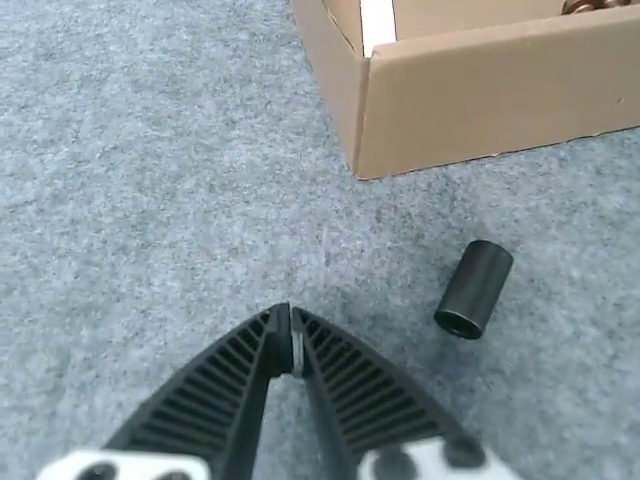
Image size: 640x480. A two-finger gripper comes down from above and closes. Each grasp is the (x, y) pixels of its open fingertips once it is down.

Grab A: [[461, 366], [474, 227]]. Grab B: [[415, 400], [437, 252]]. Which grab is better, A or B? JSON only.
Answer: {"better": "A", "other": "slips"}

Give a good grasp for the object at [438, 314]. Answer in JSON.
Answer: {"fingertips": [[421, 268], [521, 317]]}

